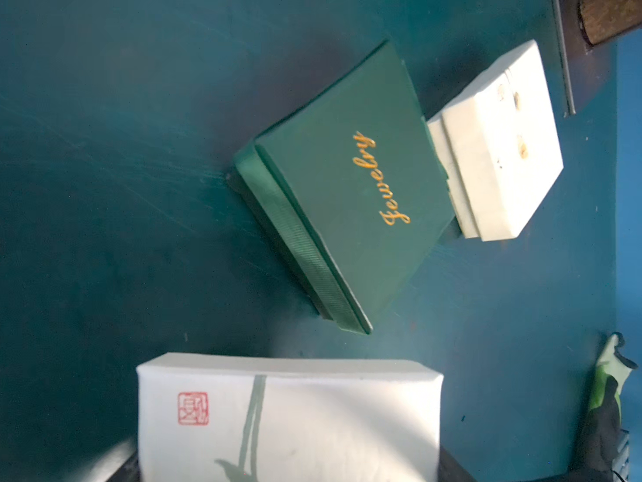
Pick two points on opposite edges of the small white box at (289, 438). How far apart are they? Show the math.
Actual size ≈ 8.1 cm
Edges: (138, 438), (438, 438)
Apparent size = 438 − 138 = 300 px
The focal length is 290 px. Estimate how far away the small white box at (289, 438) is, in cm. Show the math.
Distance = focal length × actual size ÷ apparent size = 290 × 8.1 ÷ 300 = 7.8 cm
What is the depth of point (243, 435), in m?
0.078
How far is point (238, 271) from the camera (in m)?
0.129
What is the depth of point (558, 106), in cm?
29.4
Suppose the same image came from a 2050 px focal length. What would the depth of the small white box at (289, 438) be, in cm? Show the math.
Distance = focal length × actual size ÷ apparent size = 2050 × 8.1 ÷ 300 = 55.4 cm
